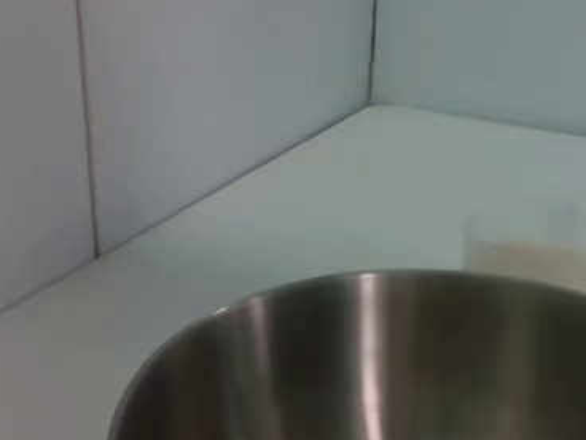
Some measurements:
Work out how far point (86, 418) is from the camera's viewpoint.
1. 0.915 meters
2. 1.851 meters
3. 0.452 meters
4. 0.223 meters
3
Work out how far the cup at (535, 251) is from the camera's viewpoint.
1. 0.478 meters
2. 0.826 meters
1
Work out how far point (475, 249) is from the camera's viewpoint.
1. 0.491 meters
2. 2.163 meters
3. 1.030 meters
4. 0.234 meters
1
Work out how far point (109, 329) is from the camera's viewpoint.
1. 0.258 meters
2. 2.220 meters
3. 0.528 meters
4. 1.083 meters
3
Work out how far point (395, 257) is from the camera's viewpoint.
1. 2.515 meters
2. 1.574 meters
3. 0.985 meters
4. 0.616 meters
4
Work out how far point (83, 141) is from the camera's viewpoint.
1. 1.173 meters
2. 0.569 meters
2
